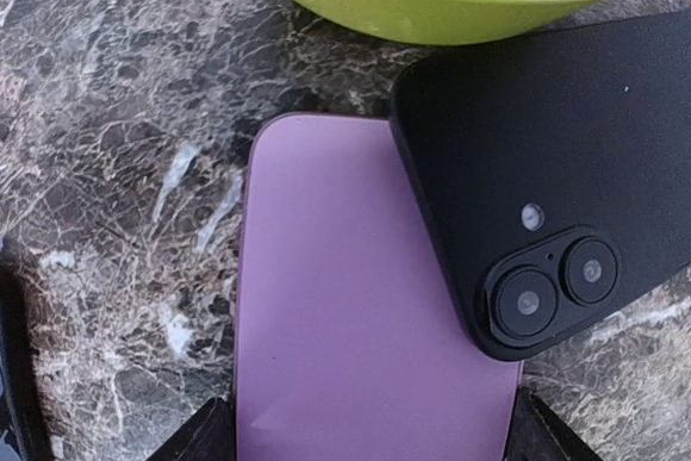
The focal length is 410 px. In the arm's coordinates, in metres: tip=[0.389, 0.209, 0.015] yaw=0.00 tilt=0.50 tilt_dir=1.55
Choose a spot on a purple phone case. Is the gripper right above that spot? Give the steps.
Purple phone case: at (369, 398)
Going straight down, the gripper lands at: (371, 422)
Gap right in the picture ~ -0.001 m
Gap up in the picture ~ 0.010 m
Picture right, in the arm's axes = (cos(yaw), sin(yaw)) = (cos(0.00), sin(0.00)) = (1.000, 0.000)
Picture up, in the arm's axes = (-sin(yaw), cos(yaw)) = (0.000, 1.000)
Move = gap right * picture right + gap up * picture up = -0.001 * (1.000, 0.000) + 0.010 * (0.000, 1.000) = (-0.001, 0.010) m
Goal = tip + move = (0.389, 0.209) + (-0.001, 0.010) = (0.388, 0.219) m
Length of the move = sqrt((-0.001)**2 + 0.010**2) = 0.010 m
Lined up (within 0.02 m)? 0.010 < 0.02, so yes
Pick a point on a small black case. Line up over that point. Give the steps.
Small black case: at (617, 130)
Going straight down, the gripper lands at: (371, 422)
Gap right in the picture ~ 0.063 m
Gap up in the picture ~ 0.073 m
Picture right, in the arm's axes = (cos(yaw), sin(yaw)) = (cos(0.00), sin(0.00)) = (1.000, 0.000)
Picture up, in the arm's axes = (-sin(yaw), cos(yaw)) = (0.000, 1.000)
Move = gap right * picture right + gap up * picture up = 0.063 * (1.000, 0.000) + 0.073 * (0.000, 1.000) = (0.063, 0.073) m
Goal = tip + move = (0.389, 0.209) + (0.063, 0.073) = (0.452, 0.282) m
Length of the move = sqrt(0.063**2 + 0.073**2) = 0.096 m
Lined up before moving (within 0.02 m)? 0.096 >= 0.02, so no
